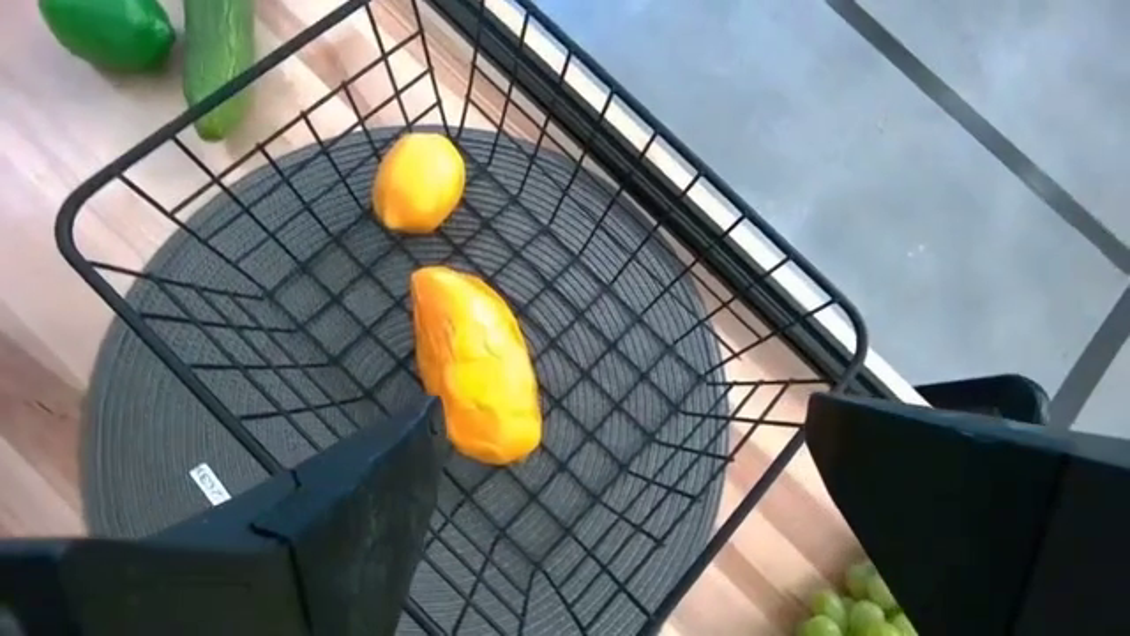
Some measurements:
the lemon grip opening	5.3 cm
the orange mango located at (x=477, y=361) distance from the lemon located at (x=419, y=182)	11.6 cm
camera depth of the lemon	33.7 cm
